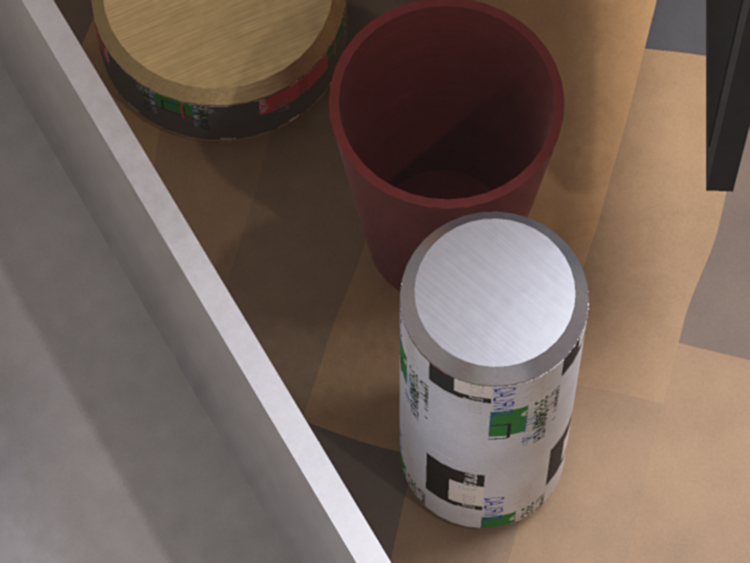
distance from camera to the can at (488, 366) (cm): 80
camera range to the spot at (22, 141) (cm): 97
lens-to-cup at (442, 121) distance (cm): 94
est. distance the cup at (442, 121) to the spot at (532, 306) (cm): 15
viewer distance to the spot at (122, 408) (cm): 94
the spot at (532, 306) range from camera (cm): 81
